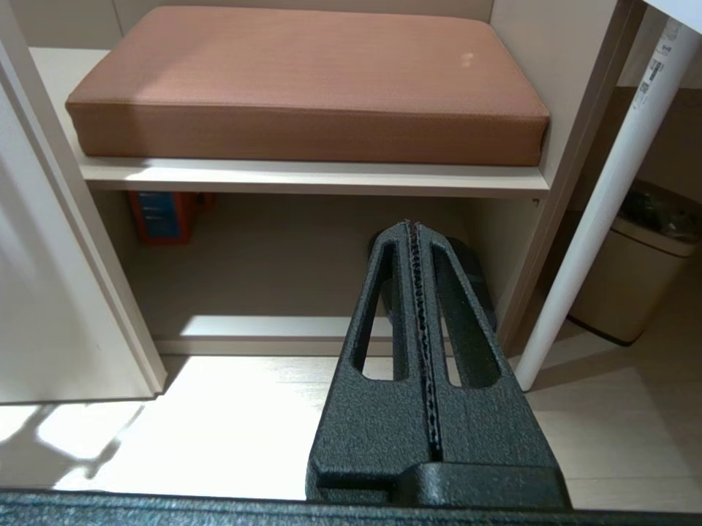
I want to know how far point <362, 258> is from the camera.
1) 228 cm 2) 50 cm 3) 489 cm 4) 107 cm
4
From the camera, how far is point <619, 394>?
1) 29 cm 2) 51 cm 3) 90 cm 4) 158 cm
3
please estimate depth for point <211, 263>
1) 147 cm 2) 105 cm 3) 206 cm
2
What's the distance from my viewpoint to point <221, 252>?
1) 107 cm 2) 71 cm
1
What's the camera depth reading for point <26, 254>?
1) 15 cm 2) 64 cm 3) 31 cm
2
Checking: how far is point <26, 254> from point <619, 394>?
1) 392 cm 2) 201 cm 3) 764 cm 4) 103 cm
4
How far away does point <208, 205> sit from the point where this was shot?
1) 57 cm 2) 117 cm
2
